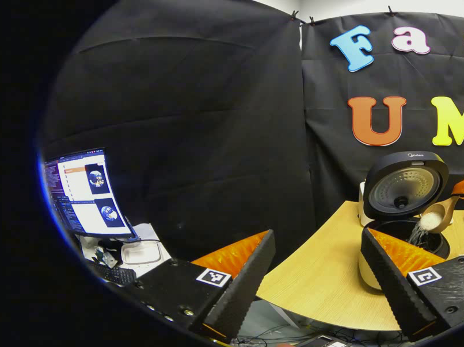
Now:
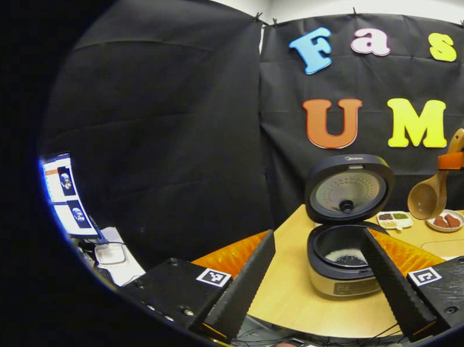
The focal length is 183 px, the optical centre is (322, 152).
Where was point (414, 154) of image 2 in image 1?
[457, 152]
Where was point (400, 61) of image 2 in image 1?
[441, 59]
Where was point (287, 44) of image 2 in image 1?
[328, 42]
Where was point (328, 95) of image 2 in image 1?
[372, 92]
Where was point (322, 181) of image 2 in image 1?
[384, 177]
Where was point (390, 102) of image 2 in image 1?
[433, 100]
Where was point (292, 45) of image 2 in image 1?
[332, 42]
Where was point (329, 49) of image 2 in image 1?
[370, 47]
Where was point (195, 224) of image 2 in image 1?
[236, 220]
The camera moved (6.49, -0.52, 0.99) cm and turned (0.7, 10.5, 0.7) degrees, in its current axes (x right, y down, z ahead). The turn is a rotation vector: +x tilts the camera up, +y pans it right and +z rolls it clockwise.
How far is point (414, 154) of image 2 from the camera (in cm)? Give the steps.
Match in image 1: (457, 152)
Lens distortion: too large to triangulate
Depth ≈ 89.1 cm
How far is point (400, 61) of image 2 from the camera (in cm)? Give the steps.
Match in image 1: (441, 59)
Lens distortion: too large to triangulate
Depth ≈ 81.8 cm
